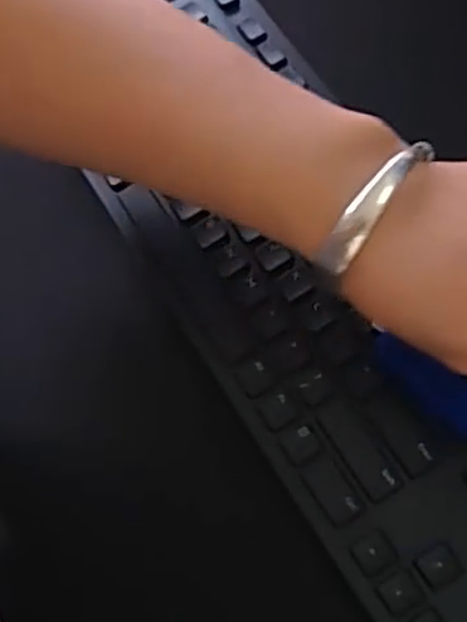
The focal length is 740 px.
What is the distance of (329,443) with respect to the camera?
31.2cm

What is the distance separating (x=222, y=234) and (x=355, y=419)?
0.373 feet

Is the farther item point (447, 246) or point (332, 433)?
point (332, 433)

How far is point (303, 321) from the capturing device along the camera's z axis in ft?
1.11

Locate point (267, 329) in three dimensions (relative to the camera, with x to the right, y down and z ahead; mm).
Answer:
(16, 9, 341)

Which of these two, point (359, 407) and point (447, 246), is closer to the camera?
point (447, 246)

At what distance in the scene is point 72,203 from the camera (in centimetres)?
39.6

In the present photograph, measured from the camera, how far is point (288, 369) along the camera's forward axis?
32.9cm

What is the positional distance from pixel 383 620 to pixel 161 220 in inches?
8.53

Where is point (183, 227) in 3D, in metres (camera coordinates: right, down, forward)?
(-0.022, -0.038, 0.376)

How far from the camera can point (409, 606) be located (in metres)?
0.27

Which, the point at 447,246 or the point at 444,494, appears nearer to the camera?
the point at 447,246

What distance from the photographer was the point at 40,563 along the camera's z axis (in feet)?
1.23

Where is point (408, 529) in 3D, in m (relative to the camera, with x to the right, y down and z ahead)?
(0.072, 0.089, 0.288)

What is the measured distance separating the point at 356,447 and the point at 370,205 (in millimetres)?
104

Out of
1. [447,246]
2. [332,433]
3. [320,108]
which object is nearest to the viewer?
[447,246]

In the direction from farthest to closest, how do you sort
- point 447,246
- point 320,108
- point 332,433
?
point 332,433
point 320,108
point 447,246

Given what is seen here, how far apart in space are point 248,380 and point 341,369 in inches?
1.68

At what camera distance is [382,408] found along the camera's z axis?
0.31 m

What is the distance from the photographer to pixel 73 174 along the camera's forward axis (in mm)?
394

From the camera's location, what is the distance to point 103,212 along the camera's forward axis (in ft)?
1.28

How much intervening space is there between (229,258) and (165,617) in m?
0.18

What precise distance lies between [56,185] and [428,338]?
0.22m
